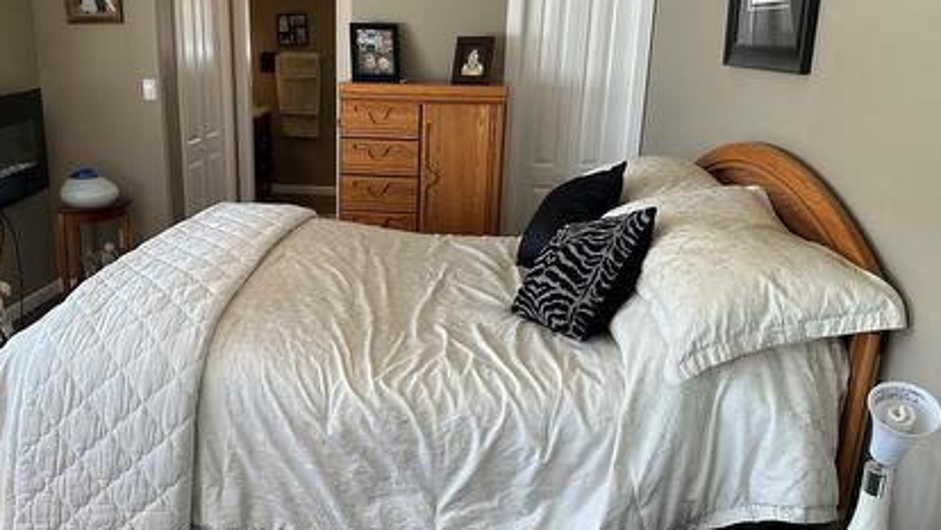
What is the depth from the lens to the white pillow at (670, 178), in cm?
251.8
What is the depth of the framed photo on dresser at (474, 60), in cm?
389.8
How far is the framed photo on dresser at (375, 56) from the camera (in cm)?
397.9
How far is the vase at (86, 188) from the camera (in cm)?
393.2
